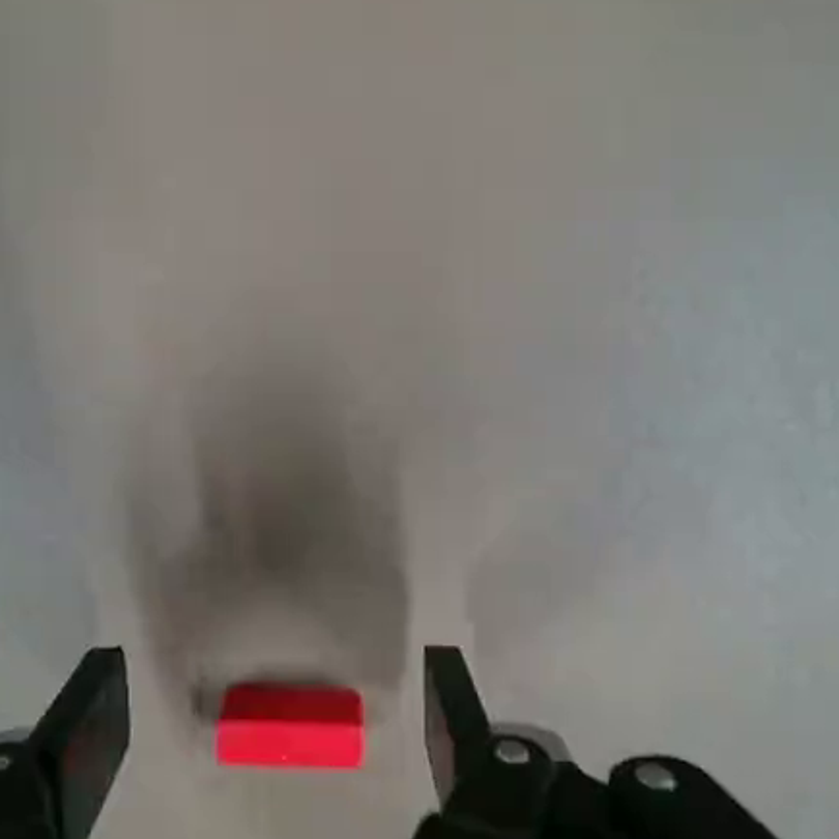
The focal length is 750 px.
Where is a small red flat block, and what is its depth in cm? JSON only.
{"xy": [290, 725], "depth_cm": 15.9}
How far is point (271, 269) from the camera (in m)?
0.15
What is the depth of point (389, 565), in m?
0.16
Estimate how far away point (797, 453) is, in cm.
15.4
